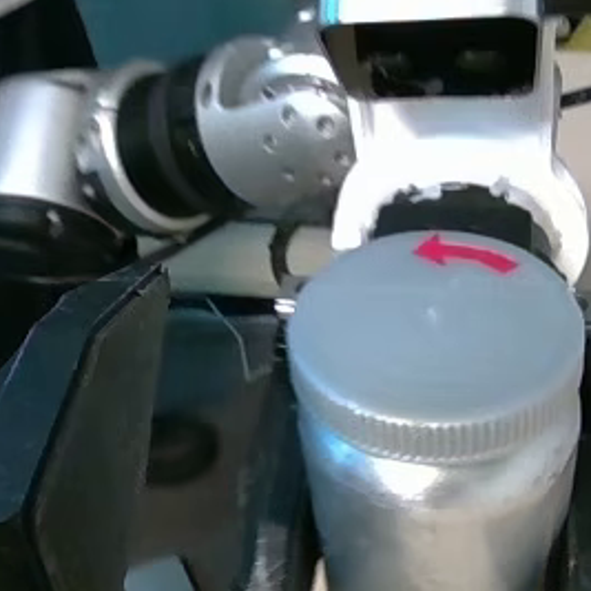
The width of the small round grey cap at (432, 344) is 0.049 metres.
Measured from the camera, the small round grey cap at (432, 344) is 0.147 metres away.
